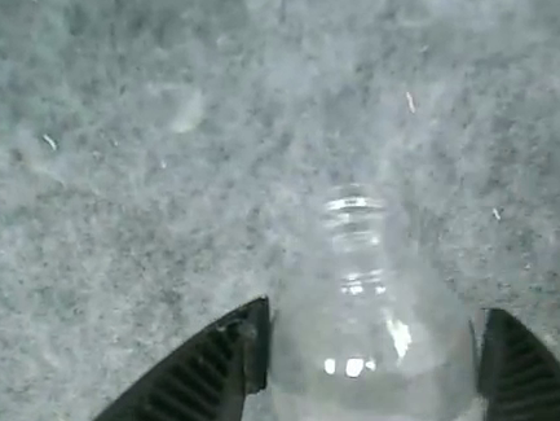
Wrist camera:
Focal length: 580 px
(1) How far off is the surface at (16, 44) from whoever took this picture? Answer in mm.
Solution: 119 millimeters
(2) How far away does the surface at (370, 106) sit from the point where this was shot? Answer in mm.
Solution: 121 millimeters
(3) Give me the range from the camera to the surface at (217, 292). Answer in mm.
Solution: 136 millimeters
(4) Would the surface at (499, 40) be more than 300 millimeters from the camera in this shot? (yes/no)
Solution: no
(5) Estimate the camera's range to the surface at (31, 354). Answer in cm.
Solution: 14.2 centimeters
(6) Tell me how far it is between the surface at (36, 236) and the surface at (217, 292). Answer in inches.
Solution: 1.6 inches
